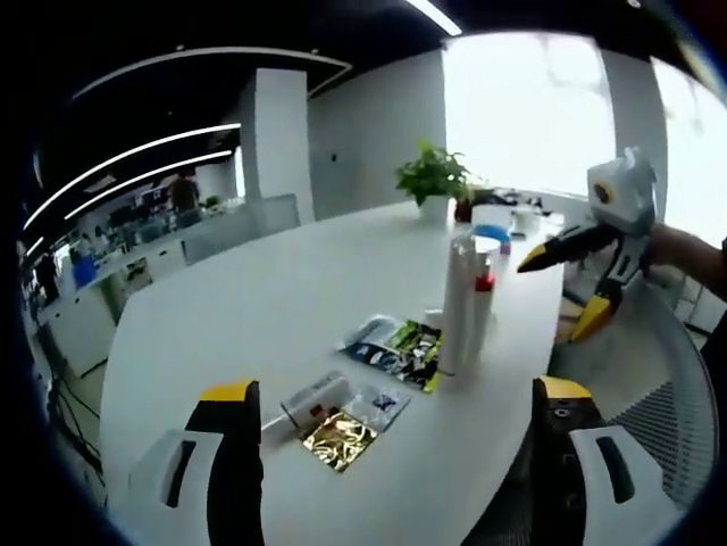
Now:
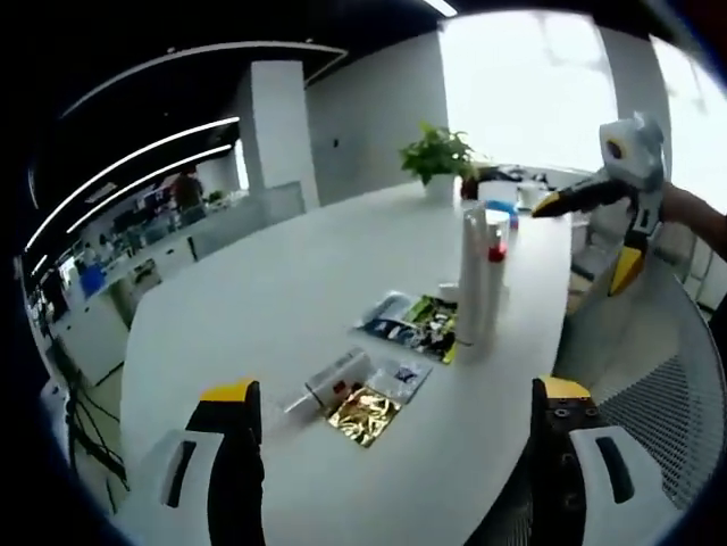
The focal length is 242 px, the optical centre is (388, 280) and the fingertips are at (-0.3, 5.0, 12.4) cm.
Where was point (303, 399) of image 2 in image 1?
[277, 420]
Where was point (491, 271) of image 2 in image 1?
[477, 300]
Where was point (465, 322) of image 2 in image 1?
[448, 351]
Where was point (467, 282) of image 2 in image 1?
[452, 311]
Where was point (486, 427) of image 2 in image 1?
[465, 458]
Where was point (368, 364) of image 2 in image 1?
[347, 389]
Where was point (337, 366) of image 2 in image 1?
[314, 389]
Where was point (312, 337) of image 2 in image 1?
[294, 356]
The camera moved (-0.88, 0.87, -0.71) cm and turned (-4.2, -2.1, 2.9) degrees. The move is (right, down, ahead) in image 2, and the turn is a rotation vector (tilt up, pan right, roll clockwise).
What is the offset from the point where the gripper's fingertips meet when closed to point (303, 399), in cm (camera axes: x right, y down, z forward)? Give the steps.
Match in image 1: (277, 420)
Lens distortion: too large to triangulate
Depth by eye ≈ 22.5 cm
Right of the camera ≈ -9.2 cm
Down from the camera ≈ 12.7 cm
From the fingertips = (right, down, depth) - fingertips = (-9.2, 12.7, 22.5) - (-0.3, 5.0, 12.4) = (-8.9, 7.7, 10.1) cm
Between the fingers? no
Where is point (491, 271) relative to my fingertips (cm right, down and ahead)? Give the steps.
Match in image 1: (477, 300)
Lens distortion: small
Corrected for the turn = (477, 300) rotated by (4.2, 2.1, -2.9) degrees = (487, 278)
Parallax in y = 278 - 271 = 7 px, too small to triangulate
Depth by eye ≈ 25.3 cm
Right of the camera ≈ 11.4 cm
Down from the camera ≈ -1.1 cm
From the fingertips = (right, down, depth) - fingertips = (11.4, -1.1, 25.3) - (-0.3, 5.0, 12.4) = (11.7, -6.1, 12.9) cm
Between the fingers? no
